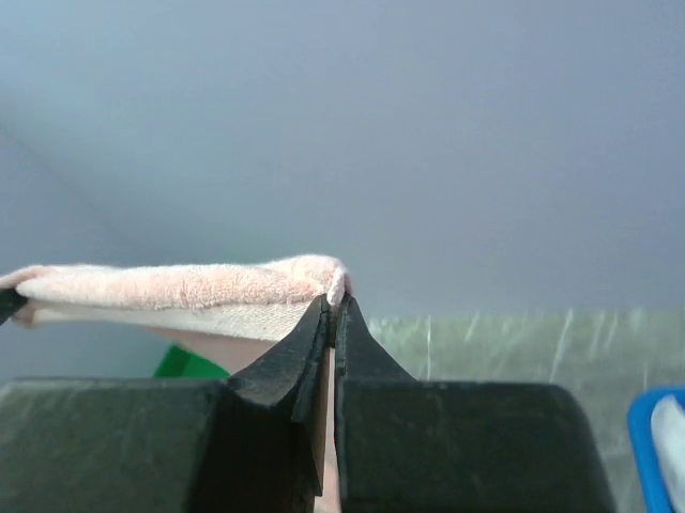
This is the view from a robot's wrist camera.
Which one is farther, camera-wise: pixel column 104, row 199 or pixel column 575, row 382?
Pixel column 104, row 199.
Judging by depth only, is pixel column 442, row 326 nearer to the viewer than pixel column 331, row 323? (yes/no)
No.
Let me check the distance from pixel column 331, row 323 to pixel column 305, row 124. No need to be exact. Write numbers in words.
Nineteen inches.
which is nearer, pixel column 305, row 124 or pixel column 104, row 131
Pixel column 305, row 124.
